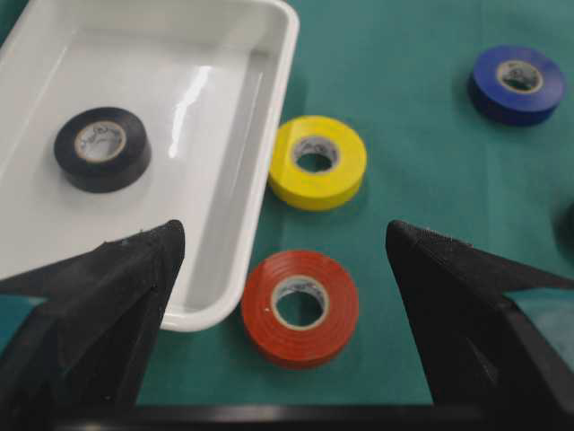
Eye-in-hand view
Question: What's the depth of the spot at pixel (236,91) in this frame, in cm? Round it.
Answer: 47 cm

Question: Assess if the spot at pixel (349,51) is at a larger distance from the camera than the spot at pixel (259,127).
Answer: yes

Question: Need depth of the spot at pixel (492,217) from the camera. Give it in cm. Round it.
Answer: 41 cm

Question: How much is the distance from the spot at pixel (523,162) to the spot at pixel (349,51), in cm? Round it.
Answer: 17 cm

